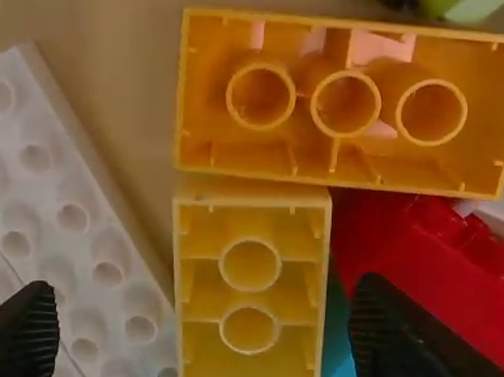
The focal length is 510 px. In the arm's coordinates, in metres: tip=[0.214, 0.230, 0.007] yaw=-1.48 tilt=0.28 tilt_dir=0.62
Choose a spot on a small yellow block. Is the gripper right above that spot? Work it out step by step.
Small yellow block: pixel (248, 290)
Where the gripper would land: (214, 267)
Gap right in the image ≈ 0.008 m
Gap up in the image ≈ -0.005 m
Image right, in the arm's axes = (cos(yaw), sin(yaw)) = (cos(-1.48), sin(-1.48)) = (0.091, -0.996)
Image up, in the arm's axes = (-sin(yaw), cos(yaw)) = (0.996, 0.091)
Move = gap right × image right + gap up × image up = 0.008 × (0.091, -0.996) + (-0.005) × (0.996, 0.091) = (-0.004, -0.008) m
Goal = tip + move = (0.214, 0.230) + (-0.004, -0.008) = (0.210, 0.222) m
Length of the move = √((-0.004)² + (-0.008)²) = 0.009 m
Lined up (within 0.02 m)? 0.009 < 0.02, so yes
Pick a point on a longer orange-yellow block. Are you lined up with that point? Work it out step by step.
Longer orange-yellow block: pixel (347, 101)
Where the gripper would land: (214, 267)
Gap right in the image ≈ 0.026 m
Gap up in the image ≈ 0.037 m
Image right, in the arm's axes = (cos(yaw), sin(yaw)) = (cos(-1.48), sin(-1.48)) = (0.091, -0.996)
Image up, in the arm's axes = (-sin(yaw), cos(yaw)) = (0.996, 0.091)
Move = gap right × image right + gap up × image up = 0.026 × (0.091, -0.996) + 0.037 × (0.996, 0.091) = (0.039, -0.023) m
Goal = tip + move = (0.214, 0.230) + (0.039, -0.023) = (0.253, 0.207) m
Length of the move = √(0.039² + (-0.023)²) = 0.045 m
Lined up (within 0.02 m)? 0.045 ≥ 0.02, so no
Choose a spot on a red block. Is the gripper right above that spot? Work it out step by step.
Red block: pixel (439, 274)
Where the gripper would land: (214, 267)
Gap right in the image ≈ 0.046 m
Gap up in the image ≈ 0.002 m
Image right, in the arm's axes = (cos(yaw), sin(yaw)) = (cos(-1.48), sin(-1.48)) = (0.091, -0.996)
Image up, in the arm's axes = (-sin(yaw), cos(yaw)) = (0.996, 0.091)
Move = gap right × image right + gap up × image up = 0.046 × (0.091, -0.996) + 0.002 × (0.996, 0.091) = (0.006, -0.046) m
Goal = tip + move = (0.214, 0.230) + (0.006, -0.046) = (0.220, 0.184) m
Length of the move = √(0.006² + (-0.046)²) = 0.046 m
Lined up (within 0.02 m)? 0.046 ≥ 0.02, so no
